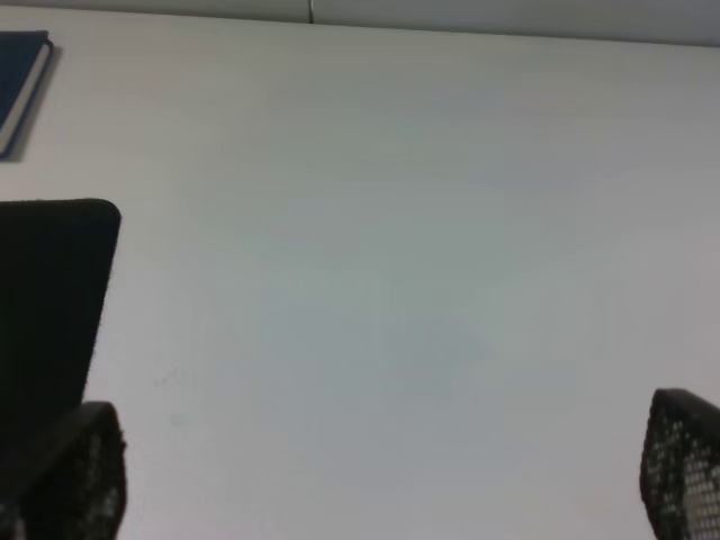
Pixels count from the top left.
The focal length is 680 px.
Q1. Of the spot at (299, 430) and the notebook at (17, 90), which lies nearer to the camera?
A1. The spot at (299, 430) is nearer the lens.

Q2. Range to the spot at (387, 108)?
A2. Close to 0.589 meters.

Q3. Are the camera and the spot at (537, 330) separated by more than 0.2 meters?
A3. yes

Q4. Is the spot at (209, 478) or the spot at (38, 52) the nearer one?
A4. The spot at (209, 478) is in front.

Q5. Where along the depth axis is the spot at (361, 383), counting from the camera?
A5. Its depth is about 0.417 meters.

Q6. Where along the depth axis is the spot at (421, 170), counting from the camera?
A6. Estimated at 0.541 meters.

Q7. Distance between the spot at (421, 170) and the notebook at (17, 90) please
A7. 0.334 meters

